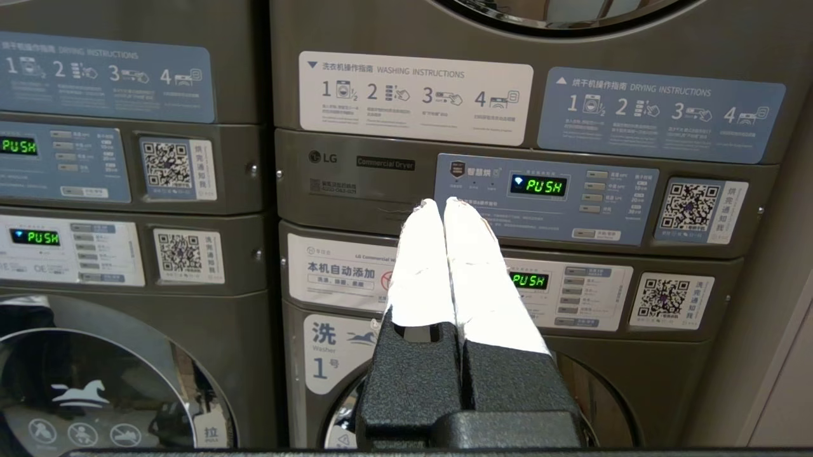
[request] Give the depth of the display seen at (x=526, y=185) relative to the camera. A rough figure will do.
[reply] 0.53 meters.
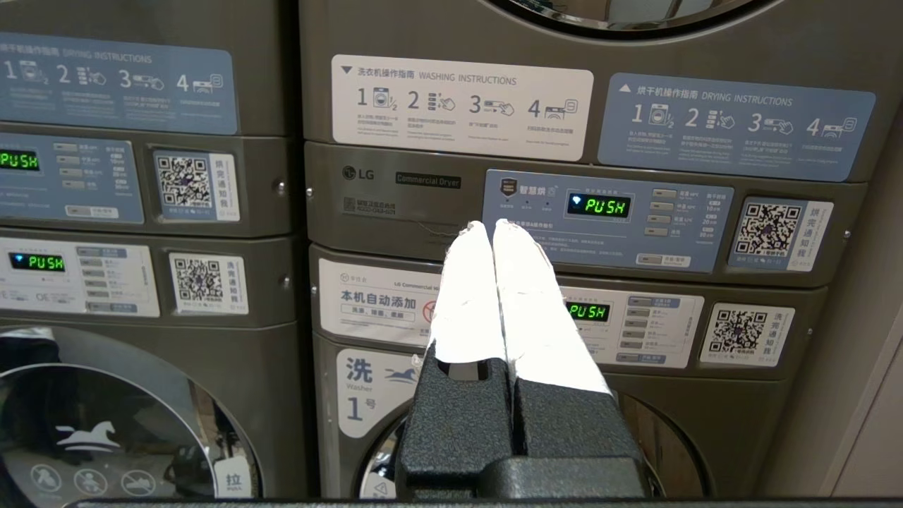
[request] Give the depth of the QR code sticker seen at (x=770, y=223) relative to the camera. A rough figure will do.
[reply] 0.54 meters.
